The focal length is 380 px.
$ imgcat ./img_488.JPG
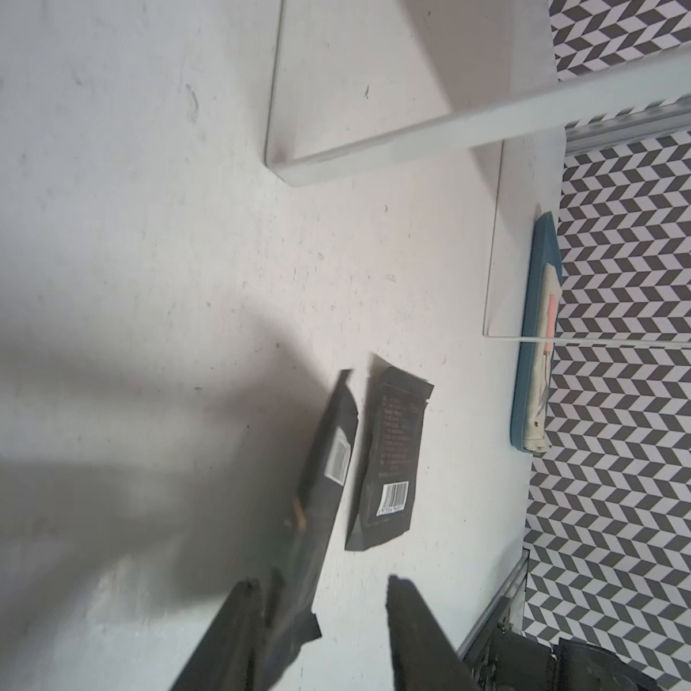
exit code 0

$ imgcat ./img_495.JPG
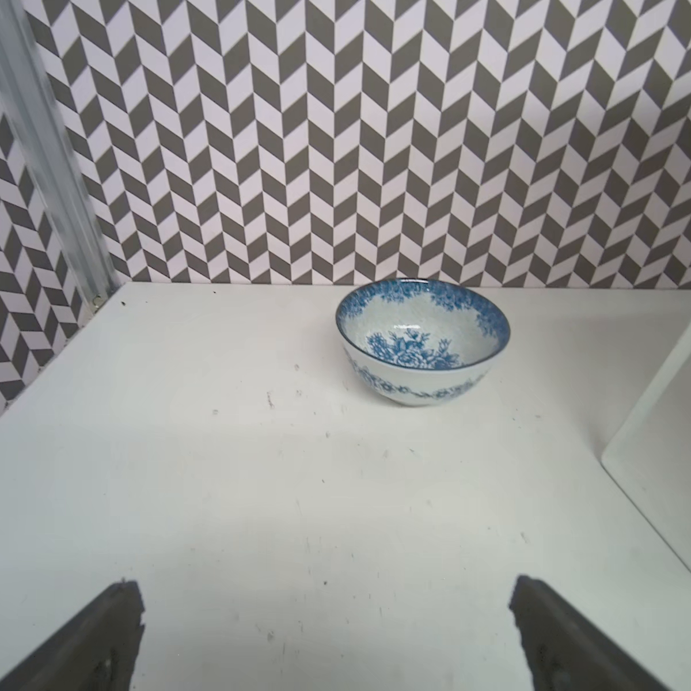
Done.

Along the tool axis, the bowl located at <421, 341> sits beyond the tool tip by 24 cm.
